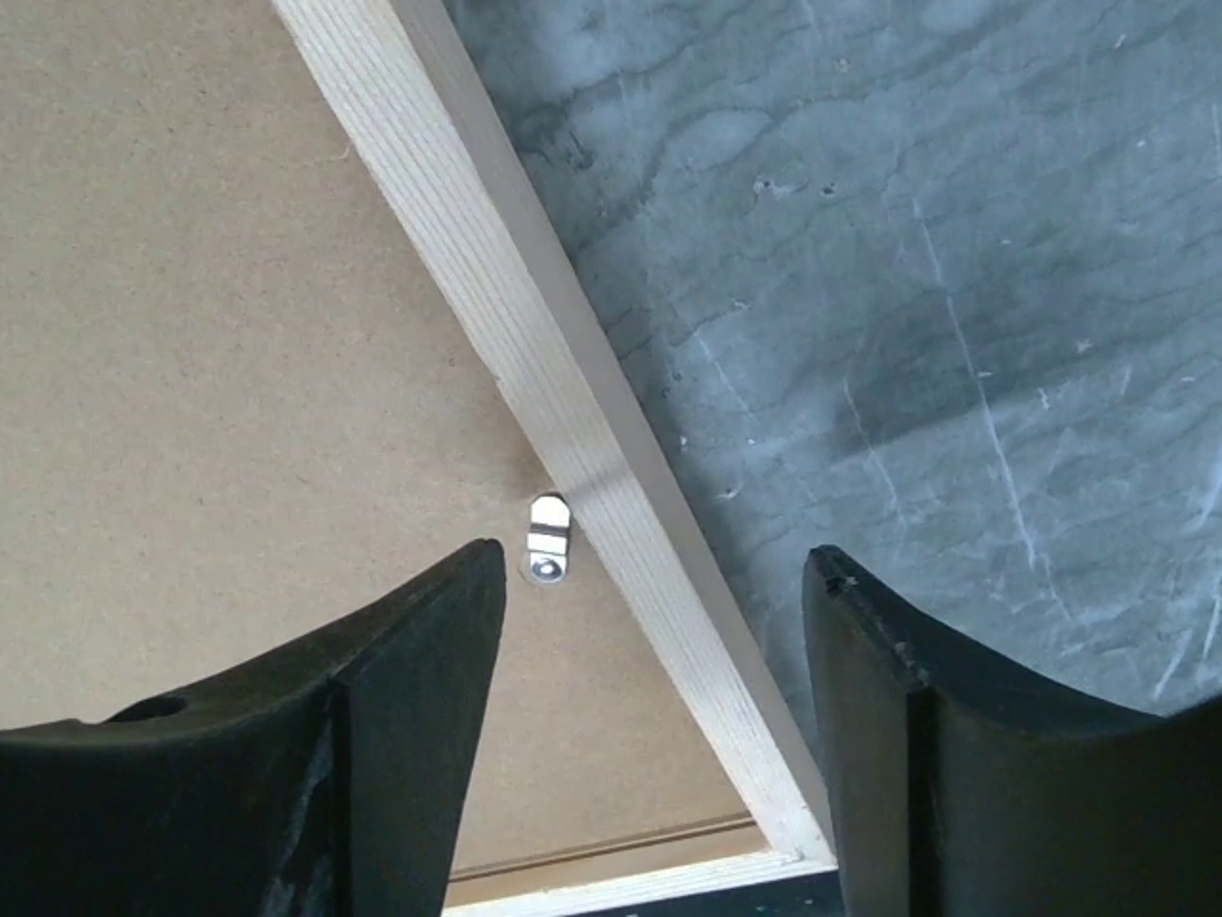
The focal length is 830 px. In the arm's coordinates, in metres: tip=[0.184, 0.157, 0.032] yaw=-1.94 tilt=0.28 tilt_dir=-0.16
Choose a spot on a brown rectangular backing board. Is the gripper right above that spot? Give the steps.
Brown rectangular backing board: pixel (189, 440)
Spot straight below the gripper: (656, 537)
Error right in the image ≈ -0.089 m
Error up in the image ≈ 0.015 m
Image right, in the arm's axes = (cos(yaw), sin(yaw)) = (cos(-1.94), sin(-1.94)) = (-0.361, -0.933)
Image up, in the arm's axes = (-sin(yaw), cos(yaw)) = (0.933, -0.361)
Move = error right × image right + error up × image up = -0.089 × (-0.361, -0.933) + 0.015 × (0.933, -0.361) = (0.046, 0.078) m
New position = tip + move = (0.184, 0.157) + (0.046, 0.078) = (0.230, 0.235) m
Distance to move = √(0.046² + 0.078²) = 0.091 m
Lined up (within 0.02 m)? 0.091 ≥ 0.02, so no
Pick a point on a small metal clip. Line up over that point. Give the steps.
Small metal clip: pixel (548, 511)
Spot straight below the gripper: (656, 537)
Error right in the image ≈ -0.022 m
Error up in the image ≈ -0.001 m
Image right, in the arm's axes = (cos(yaw), sin(yaw)) = (cos(-1.94), sin(-1.94)) = (-0.361, -0.933)
Image up, in the arm's axes = (-sin(yaw), cos(yaw)) = (0.933, -0.361)
Move = error right × image right + error up × image up = -0.022 × (-0.361, -0.933) + (-0.001) × (0.933, -0.361) = (0.007, 0.021) m
New position = tip + move = (0.184, 0.157) + (0.007, 0.021) = (0.191, 0.178) m
Distance to move = √(0.007² + 0.021²) = 0.022 m
Lined up before the move (within 0.02 m)? 0.022 ≥ 0.02, so no
